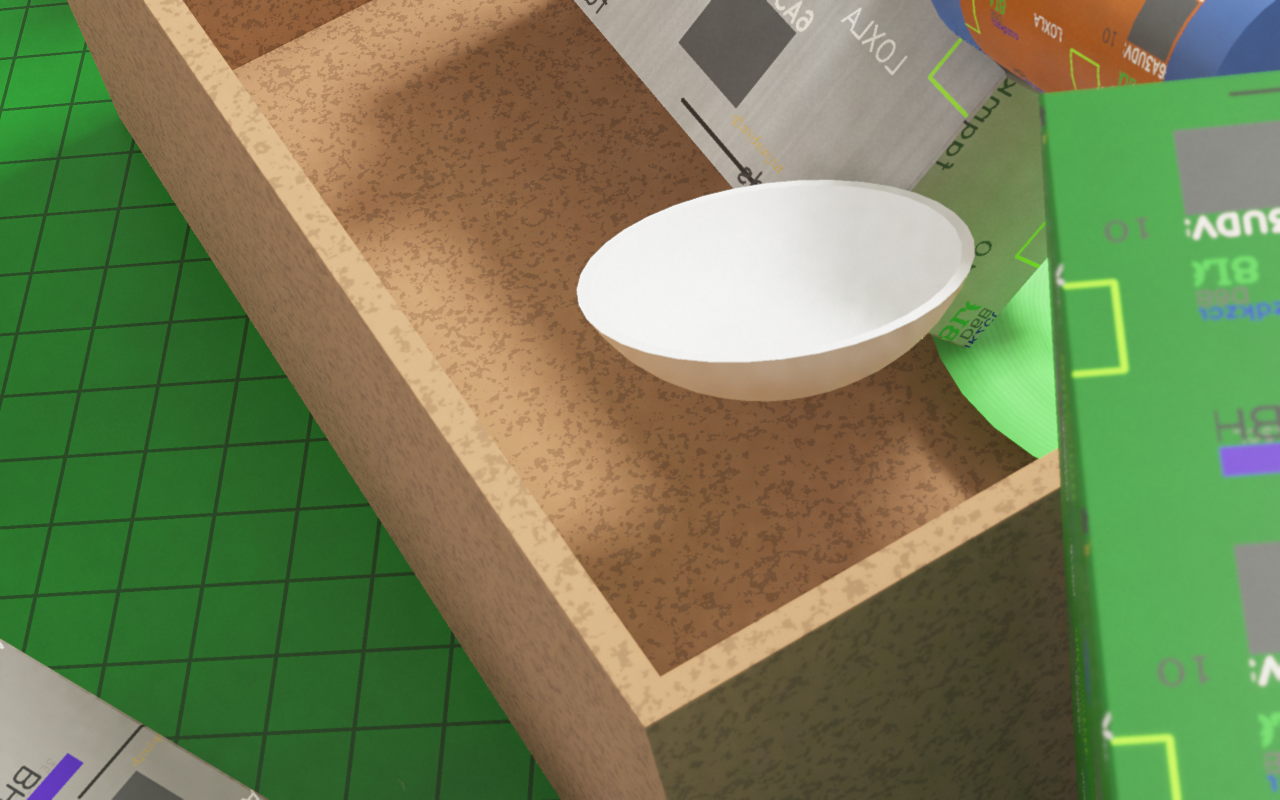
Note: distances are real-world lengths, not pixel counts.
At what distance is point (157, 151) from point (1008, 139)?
26.9 centimetres

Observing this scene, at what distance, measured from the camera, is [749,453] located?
0.72m

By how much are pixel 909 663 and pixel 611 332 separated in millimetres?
129

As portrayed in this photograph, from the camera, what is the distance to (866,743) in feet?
1.69

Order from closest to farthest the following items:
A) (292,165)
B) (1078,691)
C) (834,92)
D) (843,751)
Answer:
(1078,691), (843,751), (292,165), (834,92)

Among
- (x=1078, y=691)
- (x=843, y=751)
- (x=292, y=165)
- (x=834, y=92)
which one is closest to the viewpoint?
(x=1078, y=691)

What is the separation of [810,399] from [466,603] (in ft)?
0.45

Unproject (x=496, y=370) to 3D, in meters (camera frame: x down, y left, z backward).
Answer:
(-0.008, 0.041, -0.748)

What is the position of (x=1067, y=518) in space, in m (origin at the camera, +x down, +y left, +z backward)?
(0.020, -0.073, -0.446)

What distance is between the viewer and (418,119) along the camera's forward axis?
81.6 cm

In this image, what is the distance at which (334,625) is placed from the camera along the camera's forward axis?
27.79 inches

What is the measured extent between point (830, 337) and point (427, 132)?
22.9 cm

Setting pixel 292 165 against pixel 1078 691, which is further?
pixel 292 165

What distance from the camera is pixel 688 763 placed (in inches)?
19.18

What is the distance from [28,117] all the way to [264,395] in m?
0.15

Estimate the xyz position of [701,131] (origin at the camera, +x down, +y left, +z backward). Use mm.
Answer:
(-71, -16, -690)

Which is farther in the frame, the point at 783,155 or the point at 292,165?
the point at 783,155

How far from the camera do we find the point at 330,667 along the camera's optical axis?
69.8 centimetres

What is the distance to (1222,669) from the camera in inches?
13.22

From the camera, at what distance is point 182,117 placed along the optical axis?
668mm

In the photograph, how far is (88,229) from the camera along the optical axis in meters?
0.81

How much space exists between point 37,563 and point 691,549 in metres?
0.19
